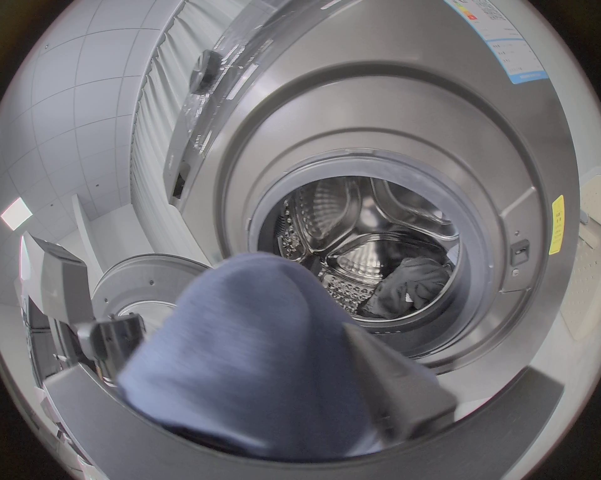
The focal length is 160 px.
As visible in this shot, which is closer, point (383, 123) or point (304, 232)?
point (383, 123)

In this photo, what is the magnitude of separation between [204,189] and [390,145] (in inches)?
10.03

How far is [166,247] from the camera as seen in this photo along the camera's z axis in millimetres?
2012

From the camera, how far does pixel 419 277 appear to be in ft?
0.910

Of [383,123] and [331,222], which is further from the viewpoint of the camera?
[331,222]

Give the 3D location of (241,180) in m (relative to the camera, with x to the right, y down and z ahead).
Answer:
(-0.077, -0.077, 0.195)

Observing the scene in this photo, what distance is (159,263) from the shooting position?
0.235 m

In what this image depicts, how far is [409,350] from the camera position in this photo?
0.623 ft

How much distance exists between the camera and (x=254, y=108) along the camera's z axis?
13.1 centimetres

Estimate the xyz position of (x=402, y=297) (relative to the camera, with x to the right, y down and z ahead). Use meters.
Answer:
(0.184, 0.105, 0.257)

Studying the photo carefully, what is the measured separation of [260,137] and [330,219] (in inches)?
14.00

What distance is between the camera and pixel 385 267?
0.492 metres

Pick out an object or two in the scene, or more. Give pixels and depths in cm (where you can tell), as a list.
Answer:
- steel drum [350, 219]: 44.2 cm
- blue garment [250, 356]

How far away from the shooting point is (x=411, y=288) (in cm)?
24.2

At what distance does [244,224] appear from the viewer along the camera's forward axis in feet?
0.762

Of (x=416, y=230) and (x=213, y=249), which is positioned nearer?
(x=213, y=249)

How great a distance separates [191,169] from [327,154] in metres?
0.223

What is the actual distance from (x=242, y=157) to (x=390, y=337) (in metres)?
0.363
